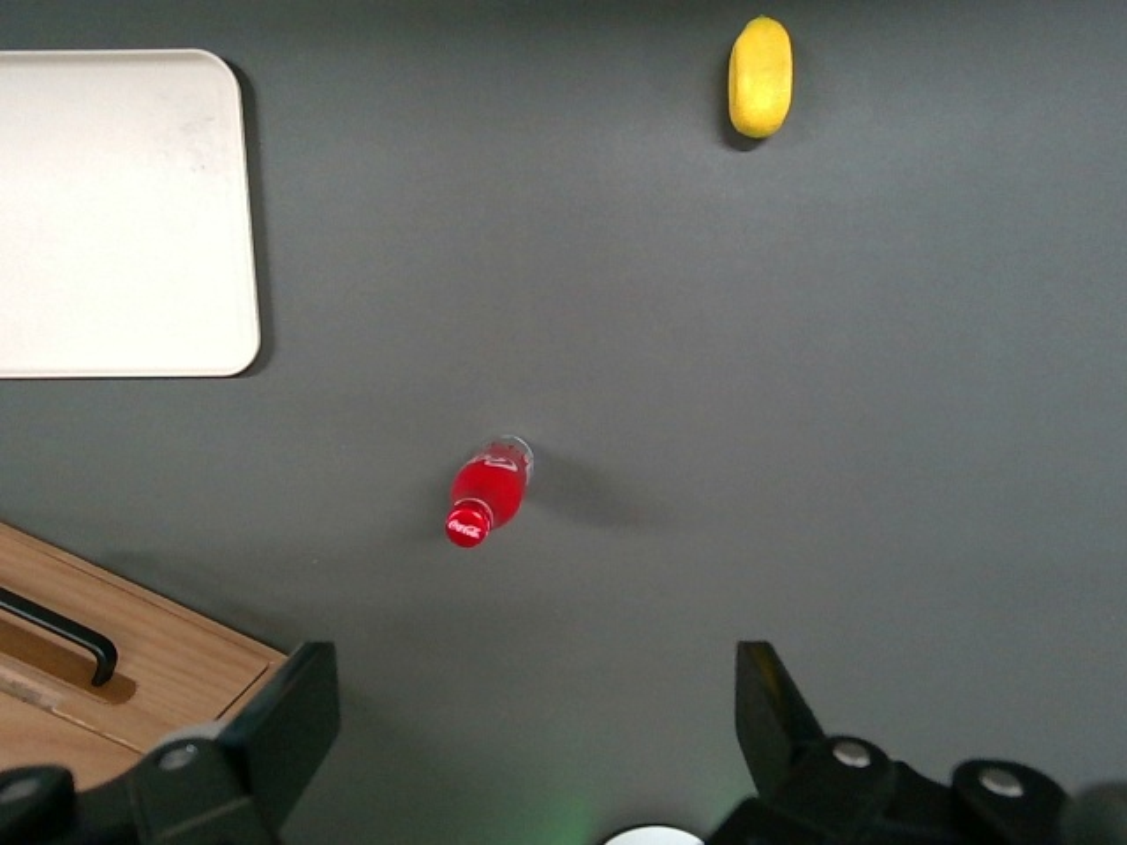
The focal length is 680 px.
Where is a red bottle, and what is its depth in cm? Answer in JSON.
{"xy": [486, 492], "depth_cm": 48.1}
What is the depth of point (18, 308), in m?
0.60
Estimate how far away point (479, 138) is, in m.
0.57
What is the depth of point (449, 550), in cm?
63.5
